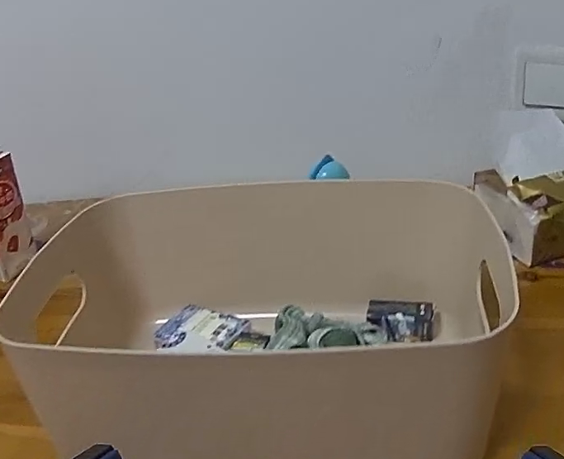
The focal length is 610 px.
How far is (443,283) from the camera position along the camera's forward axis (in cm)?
45.4

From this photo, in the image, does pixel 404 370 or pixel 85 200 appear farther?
pixel 85 200

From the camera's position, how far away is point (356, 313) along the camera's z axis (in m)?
0.48

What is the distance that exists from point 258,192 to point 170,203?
0.225 feet

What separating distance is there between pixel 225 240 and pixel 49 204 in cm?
43.4

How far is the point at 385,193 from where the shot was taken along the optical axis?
1.470 ft

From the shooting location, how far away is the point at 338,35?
2.211ft

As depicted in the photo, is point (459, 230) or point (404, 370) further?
point (459, 230)

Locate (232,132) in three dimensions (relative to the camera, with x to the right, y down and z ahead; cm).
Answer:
(-6.0, -11.8, 74.6)

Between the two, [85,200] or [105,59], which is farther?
[85,200]

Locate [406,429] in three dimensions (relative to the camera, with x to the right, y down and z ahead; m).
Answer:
(0.062, 0.100, 0.296)

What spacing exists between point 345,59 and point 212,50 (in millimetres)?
154

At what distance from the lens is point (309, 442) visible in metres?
0.30

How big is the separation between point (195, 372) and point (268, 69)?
49.2 centimetres

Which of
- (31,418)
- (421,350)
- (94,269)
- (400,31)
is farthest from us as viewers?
(400,31)

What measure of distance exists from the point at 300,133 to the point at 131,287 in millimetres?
320

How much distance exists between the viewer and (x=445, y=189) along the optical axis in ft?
1.42

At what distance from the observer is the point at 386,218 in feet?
1.49

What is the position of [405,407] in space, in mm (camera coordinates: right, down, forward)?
(60, 85, 287)

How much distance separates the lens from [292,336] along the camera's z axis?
0.42m

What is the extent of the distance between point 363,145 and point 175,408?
49.1 cm

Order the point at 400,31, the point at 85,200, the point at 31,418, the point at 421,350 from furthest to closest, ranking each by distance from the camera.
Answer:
the point at 85,200 → the point at 400,31 → the point at 31,418 → the point at 421,350

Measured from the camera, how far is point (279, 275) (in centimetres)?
48.4
